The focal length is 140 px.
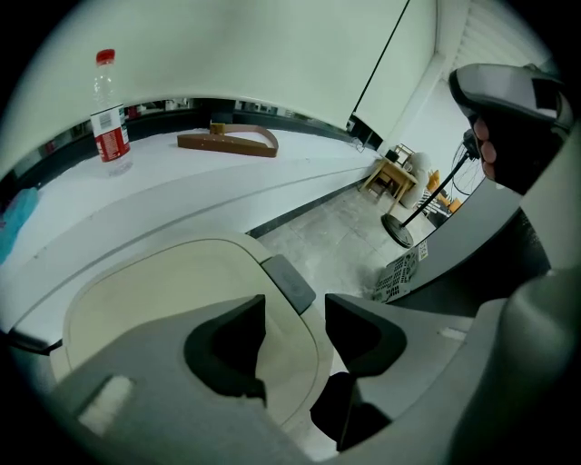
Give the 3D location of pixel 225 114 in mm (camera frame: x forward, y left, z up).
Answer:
(327, 202, 359)

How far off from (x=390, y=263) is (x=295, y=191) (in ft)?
2.26

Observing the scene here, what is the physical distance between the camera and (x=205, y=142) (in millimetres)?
251

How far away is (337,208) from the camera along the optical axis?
99.1 centimetres

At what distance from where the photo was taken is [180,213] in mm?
230

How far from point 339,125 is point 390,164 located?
726 millimetres

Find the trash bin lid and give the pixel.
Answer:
[162, 309]

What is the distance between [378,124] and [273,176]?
1.51 m

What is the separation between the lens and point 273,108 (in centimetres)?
44.3

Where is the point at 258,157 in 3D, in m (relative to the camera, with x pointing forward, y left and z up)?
(0.312, 0.080, 0.181)

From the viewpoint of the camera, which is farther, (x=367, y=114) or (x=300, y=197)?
(x=367, y=114)

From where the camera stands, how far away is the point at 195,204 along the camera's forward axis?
24.6 centimetres

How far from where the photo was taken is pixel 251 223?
0.47 m

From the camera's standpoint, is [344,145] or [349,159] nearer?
[349,159]

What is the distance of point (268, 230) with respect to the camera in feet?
2.10

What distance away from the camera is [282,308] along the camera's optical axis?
4.46 inches

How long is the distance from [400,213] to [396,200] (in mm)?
424

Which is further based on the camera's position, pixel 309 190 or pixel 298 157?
pixel 309 190
